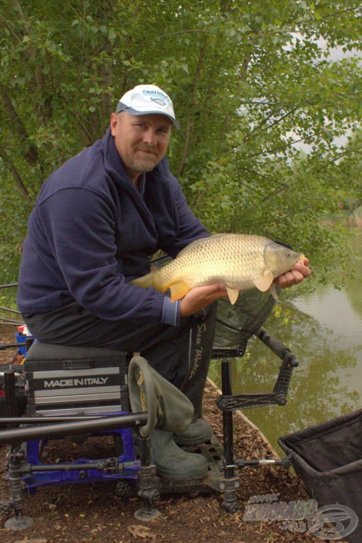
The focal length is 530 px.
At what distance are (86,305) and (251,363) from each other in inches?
143

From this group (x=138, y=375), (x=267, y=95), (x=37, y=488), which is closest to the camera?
(x=138, y=375)

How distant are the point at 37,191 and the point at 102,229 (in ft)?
8.39

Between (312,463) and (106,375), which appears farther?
(312,463)

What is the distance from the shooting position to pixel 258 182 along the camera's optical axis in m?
4.93

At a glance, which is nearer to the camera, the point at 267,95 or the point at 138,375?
the point at 138,375

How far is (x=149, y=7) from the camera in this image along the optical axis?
3.59m

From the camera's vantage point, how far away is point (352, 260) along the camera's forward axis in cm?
520

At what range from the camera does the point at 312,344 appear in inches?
213

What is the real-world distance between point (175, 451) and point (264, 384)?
271 cm

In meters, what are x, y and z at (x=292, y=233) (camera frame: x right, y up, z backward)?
(1.02, 0.35, -4.83)

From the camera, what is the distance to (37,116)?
364 centimetres

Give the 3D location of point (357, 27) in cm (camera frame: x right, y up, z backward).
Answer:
(141, 195, -422)

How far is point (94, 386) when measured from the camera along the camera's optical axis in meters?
1.65

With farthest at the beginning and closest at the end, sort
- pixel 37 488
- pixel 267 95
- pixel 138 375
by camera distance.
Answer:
pixel 267 95
pixel 37 488
pixel 138 375

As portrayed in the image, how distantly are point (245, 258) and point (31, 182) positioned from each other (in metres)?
2.96

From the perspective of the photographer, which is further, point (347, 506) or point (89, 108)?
point (89, 108)

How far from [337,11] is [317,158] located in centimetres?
118

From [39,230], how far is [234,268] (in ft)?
2.14

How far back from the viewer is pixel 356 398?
158 inches

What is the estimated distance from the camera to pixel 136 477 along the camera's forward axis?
1.68 metres

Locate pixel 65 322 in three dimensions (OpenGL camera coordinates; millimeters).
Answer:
(-374, -165, -1702)

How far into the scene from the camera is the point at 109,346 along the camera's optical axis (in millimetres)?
1721
